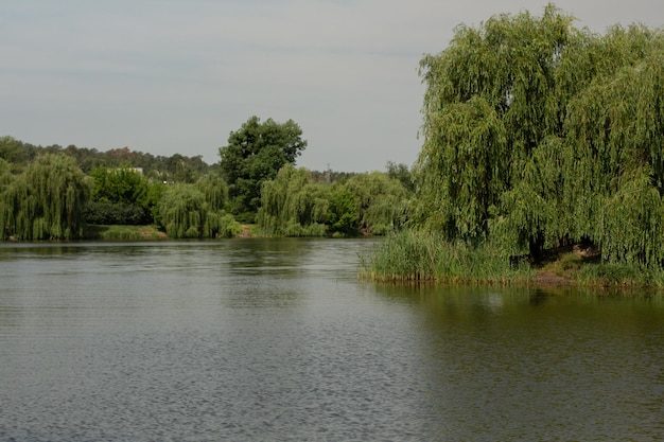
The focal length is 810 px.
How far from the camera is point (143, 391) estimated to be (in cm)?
1438

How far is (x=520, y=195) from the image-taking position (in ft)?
98.3

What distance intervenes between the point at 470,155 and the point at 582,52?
20.2ft

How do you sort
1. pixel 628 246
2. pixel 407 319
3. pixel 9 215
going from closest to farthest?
pixel 407 319
pixel 628 246
pixel 9 215

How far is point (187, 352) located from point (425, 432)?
309 inches

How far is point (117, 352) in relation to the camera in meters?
18.2

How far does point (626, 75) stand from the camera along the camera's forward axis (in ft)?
93.5

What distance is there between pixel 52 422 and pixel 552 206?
71.0ft

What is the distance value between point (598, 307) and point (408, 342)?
8.57 metres

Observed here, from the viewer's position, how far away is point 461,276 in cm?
3131

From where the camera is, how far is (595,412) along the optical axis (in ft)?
42.3

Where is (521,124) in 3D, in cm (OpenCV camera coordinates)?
(735, -375, 3155)

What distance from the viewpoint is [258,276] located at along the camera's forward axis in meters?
38.5

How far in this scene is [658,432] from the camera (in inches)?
463

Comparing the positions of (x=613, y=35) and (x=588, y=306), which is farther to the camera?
(x=613, y=35)

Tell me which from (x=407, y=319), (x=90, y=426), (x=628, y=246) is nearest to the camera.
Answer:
(x=90, y=426)

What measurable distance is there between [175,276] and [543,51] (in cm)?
1932

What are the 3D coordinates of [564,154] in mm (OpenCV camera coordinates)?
(8475, -2432, 29578)

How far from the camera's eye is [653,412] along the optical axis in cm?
1285

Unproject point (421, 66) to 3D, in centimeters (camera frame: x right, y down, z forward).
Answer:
(381, -657, 3450)

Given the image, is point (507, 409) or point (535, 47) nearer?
point (507, 409)

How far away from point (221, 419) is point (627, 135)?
20.3 metres

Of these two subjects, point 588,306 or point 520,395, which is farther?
point 588,306
